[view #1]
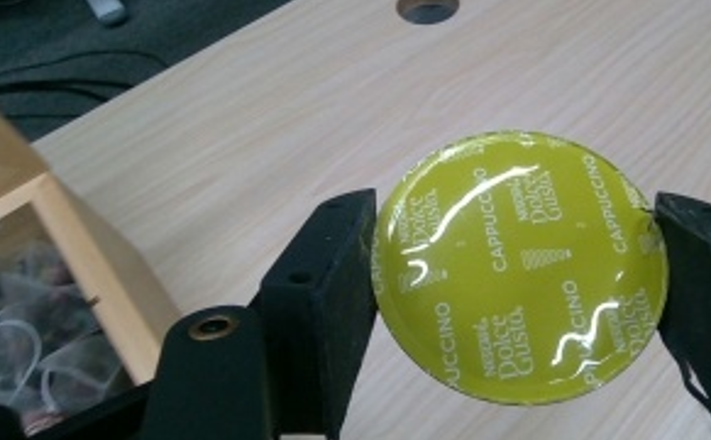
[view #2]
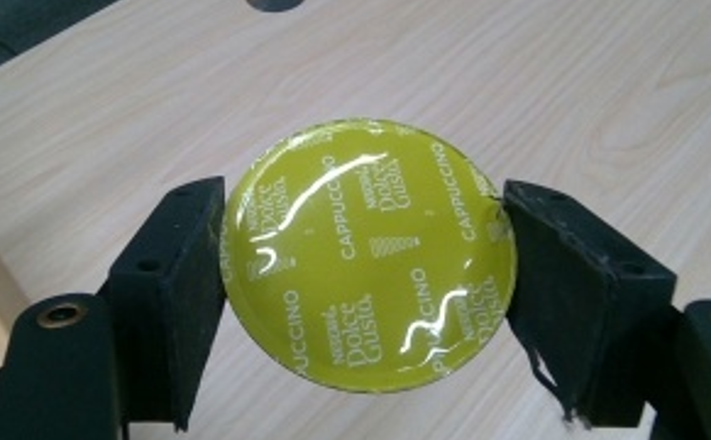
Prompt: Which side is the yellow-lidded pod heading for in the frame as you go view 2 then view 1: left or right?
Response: right

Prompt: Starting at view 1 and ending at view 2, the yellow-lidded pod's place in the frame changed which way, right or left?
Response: left

